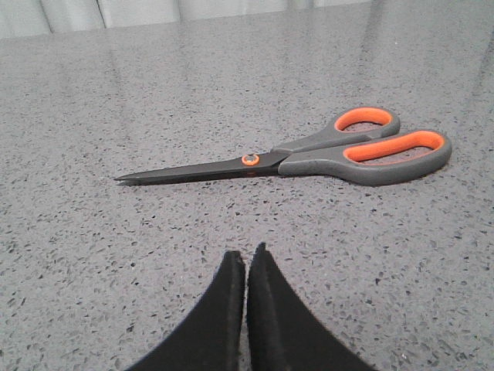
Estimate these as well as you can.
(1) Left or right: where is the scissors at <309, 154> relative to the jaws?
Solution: right
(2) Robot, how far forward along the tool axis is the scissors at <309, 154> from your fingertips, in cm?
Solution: roughly 12.2 cm
